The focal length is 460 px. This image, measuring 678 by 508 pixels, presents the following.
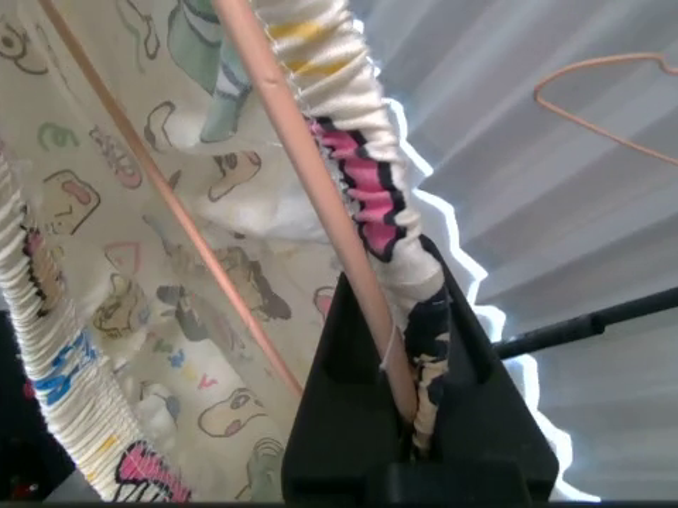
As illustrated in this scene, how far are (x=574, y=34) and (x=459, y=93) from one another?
36.2 centimetres

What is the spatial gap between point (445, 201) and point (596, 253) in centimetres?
52.2

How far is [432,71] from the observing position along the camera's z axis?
1.411m

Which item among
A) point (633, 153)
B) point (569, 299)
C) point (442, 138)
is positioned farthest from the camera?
point (442, 138)

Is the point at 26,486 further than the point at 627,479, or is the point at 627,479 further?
the point at 627,479

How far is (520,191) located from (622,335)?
44.7 centimetres

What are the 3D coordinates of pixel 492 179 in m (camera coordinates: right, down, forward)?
(0.448, -0.218, 1.332)

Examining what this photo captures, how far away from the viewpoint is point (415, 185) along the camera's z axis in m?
1.514

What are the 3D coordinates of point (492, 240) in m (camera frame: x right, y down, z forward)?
(0.462, -0.042, 1.374)

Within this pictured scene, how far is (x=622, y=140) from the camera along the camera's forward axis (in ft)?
3.143

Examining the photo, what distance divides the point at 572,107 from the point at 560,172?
6.22 inches

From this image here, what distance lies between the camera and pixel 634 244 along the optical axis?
1010 millimetres

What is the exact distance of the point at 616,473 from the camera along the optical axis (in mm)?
1218

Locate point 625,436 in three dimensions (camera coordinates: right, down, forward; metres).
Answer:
(0.756, 0.483, 1.182)

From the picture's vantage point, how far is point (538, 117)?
1.148 metres

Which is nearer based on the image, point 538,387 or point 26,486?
point 26,486

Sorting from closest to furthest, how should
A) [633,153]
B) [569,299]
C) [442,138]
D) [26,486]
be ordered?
[26,486] < [633,153] < [569,299] < [442,138]

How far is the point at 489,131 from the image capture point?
127.8 cm

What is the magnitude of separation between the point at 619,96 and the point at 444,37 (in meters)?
0.551

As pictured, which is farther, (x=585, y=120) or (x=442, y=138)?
(x=442, y=138)

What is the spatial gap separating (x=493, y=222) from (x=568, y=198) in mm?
245

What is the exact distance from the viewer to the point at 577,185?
111.0 centimetres

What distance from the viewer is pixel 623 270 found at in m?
1.049
